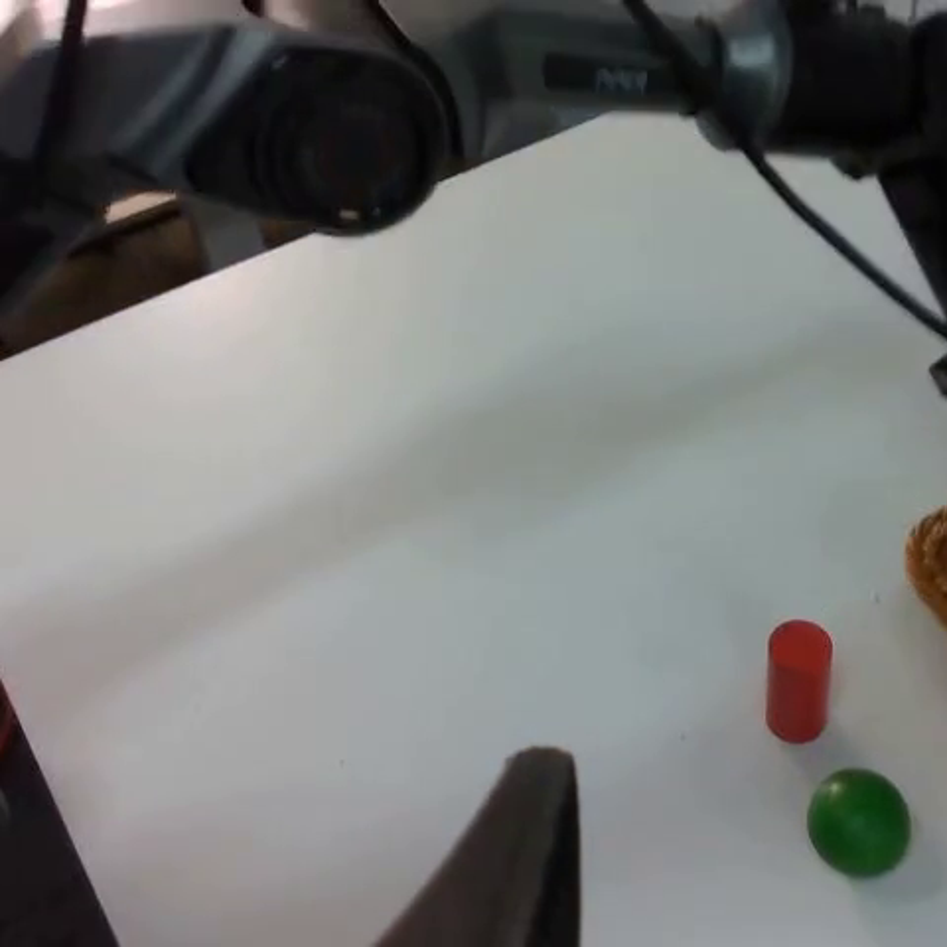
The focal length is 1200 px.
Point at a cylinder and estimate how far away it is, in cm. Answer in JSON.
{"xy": [800, 646], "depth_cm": 54.4}
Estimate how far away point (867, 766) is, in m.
0.563
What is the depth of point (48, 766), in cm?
58.7
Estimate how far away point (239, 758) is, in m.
0.584
